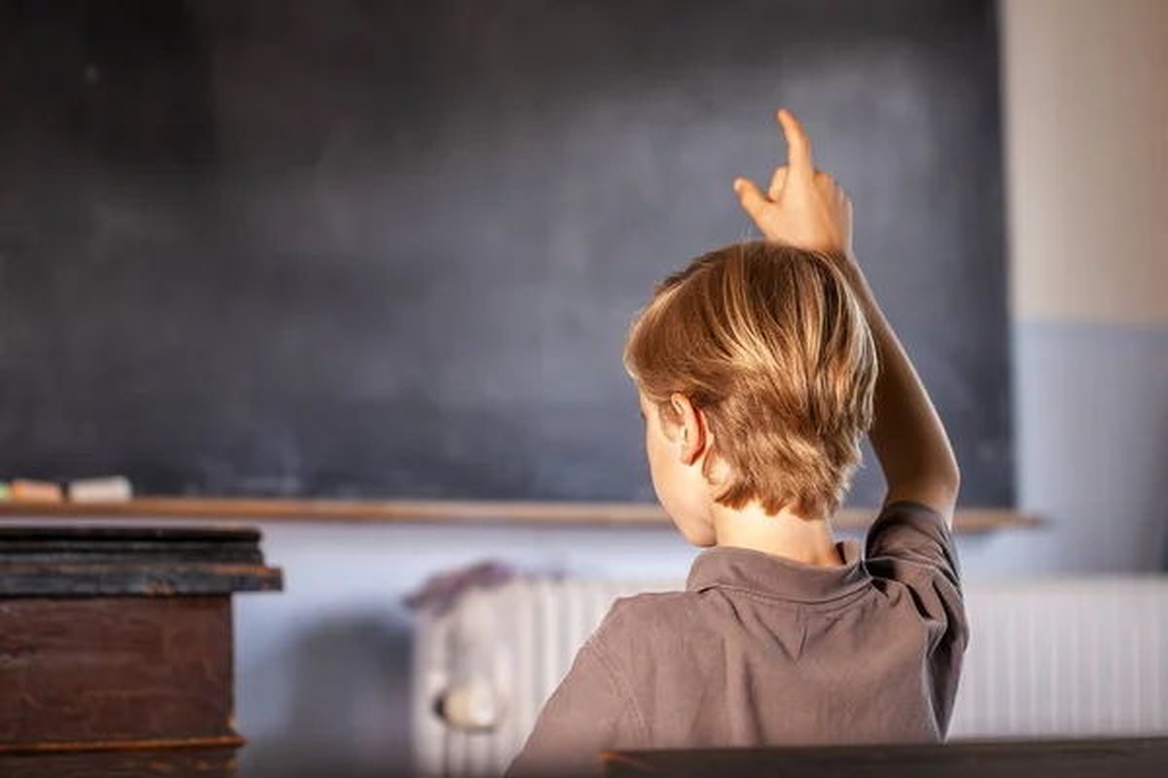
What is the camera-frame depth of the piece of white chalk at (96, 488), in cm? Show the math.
Edges: (67, 490), (132, 488)
Actual size parallel to the image plane ≈ 12.3 cm
Apparent size = sqrt((132 - 67)^2 + (490 - 488)^2) = 65 px
Focal length ≈ 1580 px
Distance = focal length * actual size / apparent size = 1580 * 12.3 / 65 = 299.0 cm
